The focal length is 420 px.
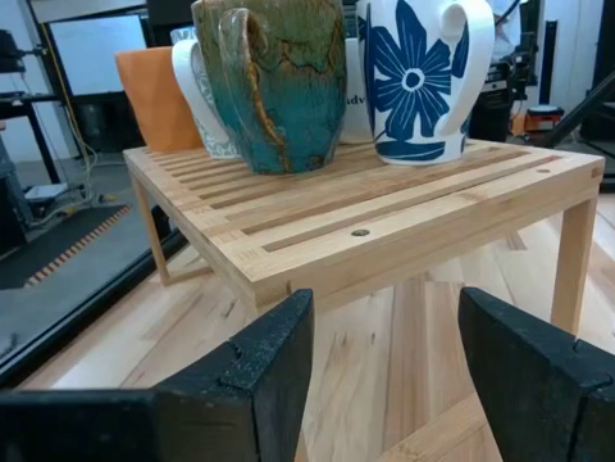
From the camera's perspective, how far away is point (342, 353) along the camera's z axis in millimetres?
372

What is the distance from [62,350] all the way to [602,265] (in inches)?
23.19

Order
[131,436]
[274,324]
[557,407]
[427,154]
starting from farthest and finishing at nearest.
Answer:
[427,154] → [274,324] → [557,407] → [131,436]

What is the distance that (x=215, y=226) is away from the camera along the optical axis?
22.2cm

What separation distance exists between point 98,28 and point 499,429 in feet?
19.13

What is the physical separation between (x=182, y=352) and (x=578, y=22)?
4.73 metres

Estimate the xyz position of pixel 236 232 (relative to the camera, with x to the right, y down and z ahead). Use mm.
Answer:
(-34, 1, 208)

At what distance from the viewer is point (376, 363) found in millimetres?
353

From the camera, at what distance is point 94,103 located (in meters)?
5.06

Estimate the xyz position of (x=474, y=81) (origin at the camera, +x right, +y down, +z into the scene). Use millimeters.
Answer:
(101, -90, 242)

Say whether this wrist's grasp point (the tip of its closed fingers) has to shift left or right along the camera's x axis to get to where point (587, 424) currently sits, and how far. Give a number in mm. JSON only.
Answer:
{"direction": "right", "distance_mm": 18}

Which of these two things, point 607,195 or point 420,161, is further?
point 607,195

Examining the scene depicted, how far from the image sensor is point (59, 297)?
242.6cm

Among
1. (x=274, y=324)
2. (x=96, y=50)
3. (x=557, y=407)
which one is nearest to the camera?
(x=557, y=407)

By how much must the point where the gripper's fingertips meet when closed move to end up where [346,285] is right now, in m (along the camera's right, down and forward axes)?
(-0.004, 0.003, 0.072)

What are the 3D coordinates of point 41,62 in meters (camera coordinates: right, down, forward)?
(-2.361, -1.505, 3.943)

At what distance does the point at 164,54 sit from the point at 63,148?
15.980ft

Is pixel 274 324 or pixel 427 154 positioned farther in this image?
pixel 427 154

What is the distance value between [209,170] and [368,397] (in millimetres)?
223

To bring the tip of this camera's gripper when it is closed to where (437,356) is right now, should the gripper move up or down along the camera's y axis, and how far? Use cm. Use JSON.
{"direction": "down", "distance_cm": 9.0}

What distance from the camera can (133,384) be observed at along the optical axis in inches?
14.56

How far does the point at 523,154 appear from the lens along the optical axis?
0.29 meters

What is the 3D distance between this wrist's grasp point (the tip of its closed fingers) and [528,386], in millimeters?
43

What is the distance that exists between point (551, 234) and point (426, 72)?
15.73 inches

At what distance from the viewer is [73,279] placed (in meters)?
2.62

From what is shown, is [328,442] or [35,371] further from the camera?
[35,371]

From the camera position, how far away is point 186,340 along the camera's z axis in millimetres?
422
